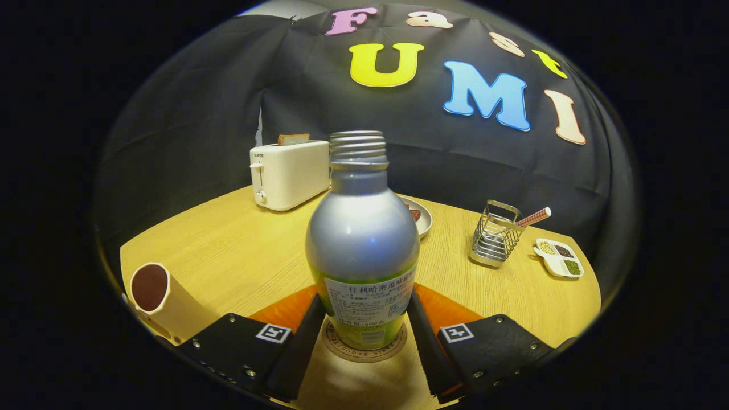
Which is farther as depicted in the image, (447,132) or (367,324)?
(447,132)

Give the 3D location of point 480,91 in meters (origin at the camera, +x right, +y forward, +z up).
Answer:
(0.356, 0.388, 0.442)

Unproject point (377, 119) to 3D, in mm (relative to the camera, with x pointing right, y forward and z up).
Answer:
(29, 583, 377)

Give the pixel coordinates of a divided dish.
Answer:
[559,257]

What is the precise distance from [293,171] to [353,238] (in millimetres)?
395

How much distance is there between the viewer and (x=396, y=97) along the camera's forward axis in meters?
0.52

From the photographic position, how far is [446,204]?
1.894 feet

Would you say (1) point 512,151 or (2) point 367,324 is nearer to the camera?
(2) point 367,324

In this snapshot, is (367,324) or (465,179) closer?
(367,324)

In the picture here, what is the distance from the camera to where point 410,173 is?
606 mm

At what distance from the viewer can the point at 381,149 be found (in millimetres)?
82

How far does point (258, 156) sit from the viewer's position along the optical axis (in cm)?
37.0

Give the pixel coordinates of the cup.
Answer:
(156, 296)

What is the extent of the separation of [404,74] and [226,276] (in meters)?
0.80

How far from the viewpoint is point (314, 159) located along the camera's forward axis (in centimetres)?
45.8

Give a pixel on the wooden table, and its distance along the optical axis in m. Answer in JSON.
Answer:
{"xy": [239, 251], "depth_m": 0.268}

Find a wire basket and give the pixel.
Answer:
(494, 236)

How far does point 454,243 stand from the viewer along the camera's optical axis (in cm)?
30.0

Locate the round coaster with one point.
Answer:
(364, 356)

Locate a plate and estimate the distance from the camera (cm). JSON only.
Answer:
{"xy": [423, 221], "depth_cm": 34.0}

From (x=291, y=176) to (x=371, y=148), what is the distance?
1.263 feet

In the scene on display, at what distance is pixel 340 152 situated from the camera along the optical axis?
79 mm

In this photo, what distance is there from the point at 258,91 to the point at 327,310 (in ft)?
3.98
